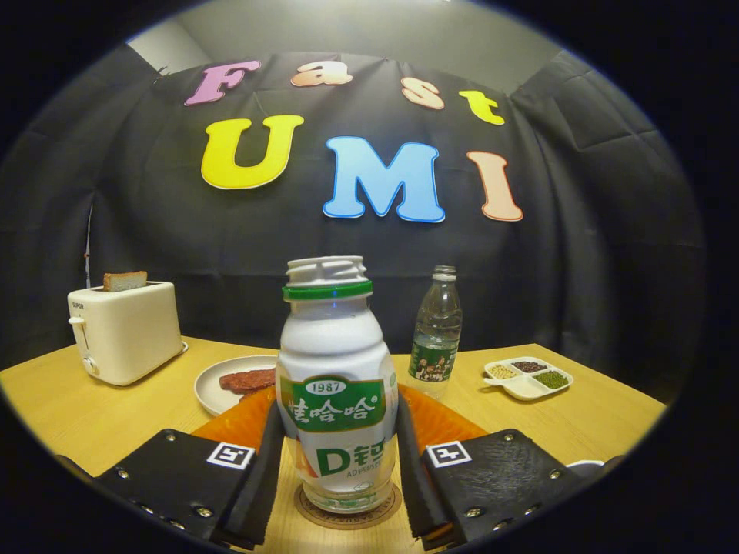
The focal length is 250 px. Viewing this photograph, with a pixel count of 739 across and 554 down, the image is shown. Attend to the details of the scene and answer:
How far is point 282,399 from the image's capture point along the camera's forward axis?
9.4cm

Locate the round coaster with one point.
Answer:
(351, 520)

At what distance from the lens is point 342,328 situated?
0.09 meters

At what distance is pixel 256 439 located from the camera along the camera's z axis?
71 mm

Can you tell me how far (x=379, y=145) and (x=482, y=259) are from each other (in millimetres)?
496

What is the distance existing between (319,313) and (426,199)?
0.67 m

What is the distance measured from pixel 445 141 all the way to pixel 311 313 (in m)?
0.86

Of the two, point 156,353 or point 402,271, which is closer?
point 156,353

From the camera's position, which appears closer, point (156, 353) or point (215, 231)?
point (156, 353)

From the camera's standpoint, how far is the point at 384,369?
0.10m

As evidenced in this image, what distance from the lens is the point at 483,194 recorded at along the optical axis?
72.4 cm

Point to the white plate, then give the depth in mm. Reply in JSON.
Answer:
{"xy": [212, 382], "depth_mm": 242}

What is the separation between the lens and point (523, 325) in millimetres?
749

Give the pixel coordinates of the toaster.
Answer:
(123, 331)

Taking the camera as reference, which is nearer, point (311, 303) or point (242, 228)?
point (311, 303)

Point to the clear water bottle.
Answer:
(436, 328)

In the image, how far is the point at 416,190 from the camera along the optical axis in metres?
0.68

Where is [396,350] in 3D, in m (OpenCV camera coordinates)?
(0.076, 0.225, 0.650)

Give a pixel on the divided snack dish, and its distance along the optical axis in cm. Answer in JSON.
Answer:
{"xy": [528, 378], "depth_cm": 31.5}

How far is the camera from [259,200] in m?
0.58

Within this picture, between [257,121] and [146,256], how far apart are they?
567 millimetres

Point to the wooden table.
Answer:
(75, 408)

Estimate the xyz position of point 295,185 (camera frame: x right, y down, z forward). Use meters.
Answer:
(-0.186, -0.279, 0.601)
